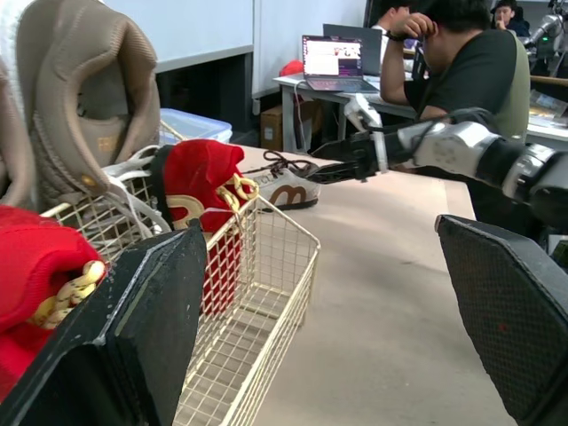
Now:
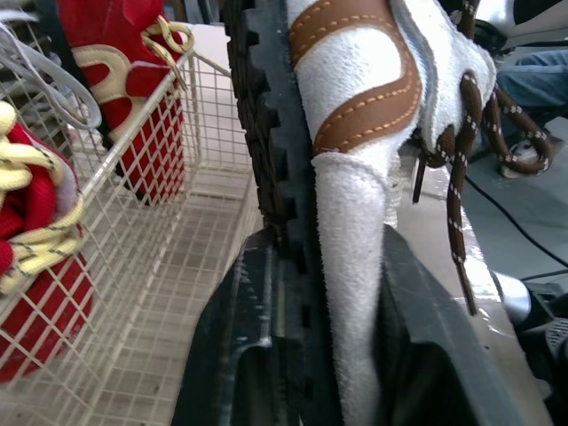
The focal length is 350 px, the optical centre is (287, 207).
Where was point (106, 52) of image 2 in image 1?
[188, 200]
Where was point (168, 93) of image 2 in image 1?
[229, 230]
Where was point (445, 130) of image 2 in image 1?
moved
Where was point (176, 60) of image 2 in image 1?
[240, 206]
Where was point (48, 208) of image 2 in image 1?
hidden
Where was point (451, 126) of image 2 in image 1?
moved
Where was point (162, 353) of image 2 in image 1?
out of view
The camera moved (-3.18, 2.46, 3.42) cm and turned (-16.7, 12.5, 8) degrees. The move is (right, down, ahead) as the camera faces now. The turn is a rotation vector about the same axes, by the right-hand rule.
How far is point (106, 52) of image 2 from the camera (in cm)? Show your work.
In image 1: (188, 200)
Lens distortion: small
Without the rotation = (188, 200) rotated by (16.7, -12.5, -8) degrees = (83, 111)
Disparity in y = 111 − 52 = 59 px
Pixels from centre = 111 − 207 = -96 px
Depth = (focal length × move down − pixels from centre × move ahead) / disparity = (350 × 2.46 − (-96) × 3.42) / 59 = (861 − (-328.32)) / 59 = 1189.32 / 59 = 20.2 cm
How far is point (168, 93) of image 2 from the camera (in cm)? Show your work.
In image 1: (229, 230)
Lens distortion: small
Without the rotation = (229, 230) rotated by (16.7, -12.5, -8) degrees = (140, 139)
Disparity in y = 139 − 93 = 46 px
Pixels from centre = 139 − 207 = -68 px
Depth = (focal length × move down − pixels from centre × move ahead) / disparity = (350 × 2.46 − (-68) × 3.42) / 46 = (861 − (-232.56)) / 46 = 1093.56 / 46 = 23.8 cm
